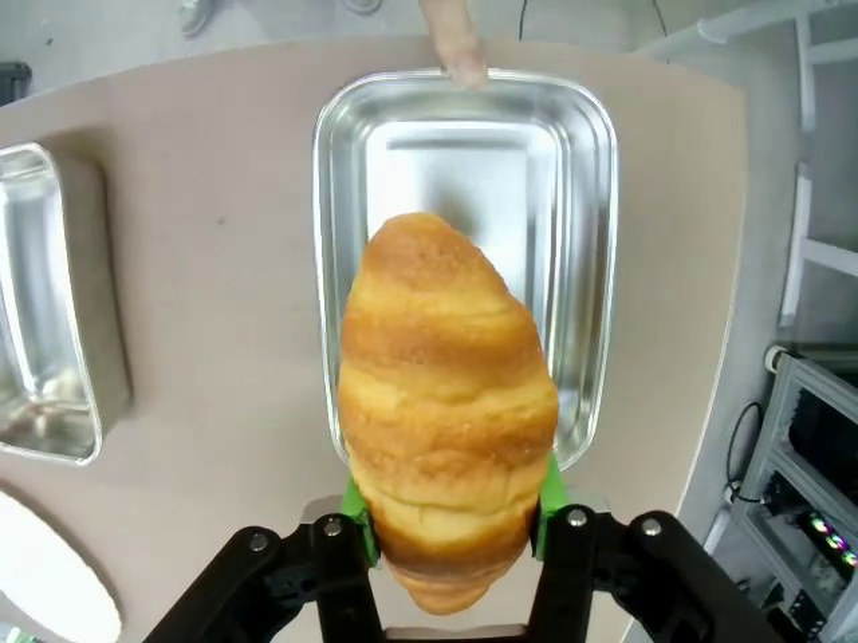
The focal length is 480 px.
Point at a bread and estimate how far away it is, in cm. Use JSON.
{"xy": [445, 403], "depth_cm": 10.1}
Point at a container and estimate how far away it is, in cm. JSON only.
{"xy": [597, 268], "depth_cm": 20.8}
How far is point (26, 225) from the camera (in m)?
0.23
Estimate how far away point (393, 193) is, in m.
0.24
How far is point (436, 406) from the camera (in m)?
0.10
